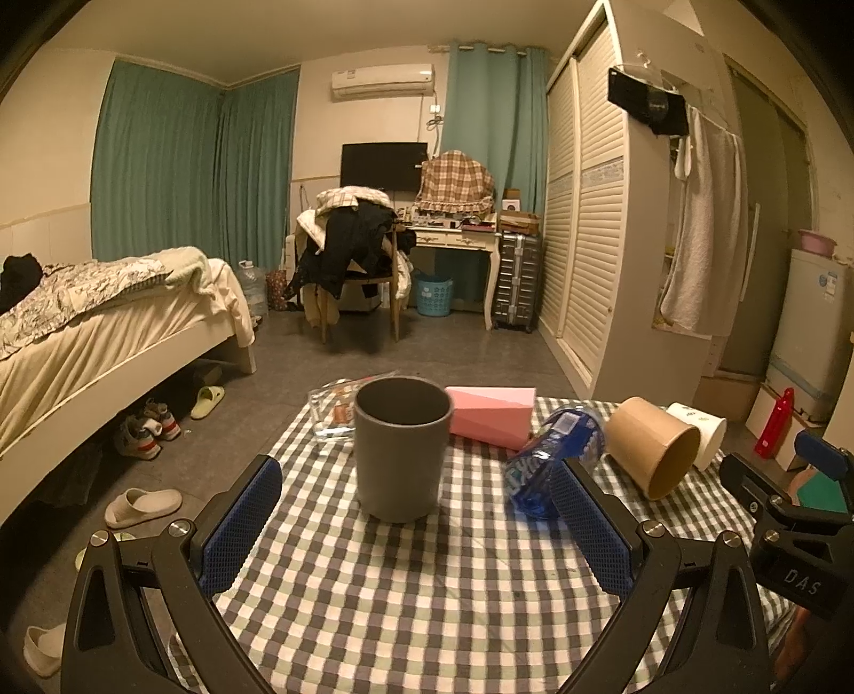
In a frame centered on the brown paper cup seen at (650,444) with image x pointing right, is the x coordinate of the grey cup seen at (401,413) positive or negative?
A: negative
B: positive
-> A
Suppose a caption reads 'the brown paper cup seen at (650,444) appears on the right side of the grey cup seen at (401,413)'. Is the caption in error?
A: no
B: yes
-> A
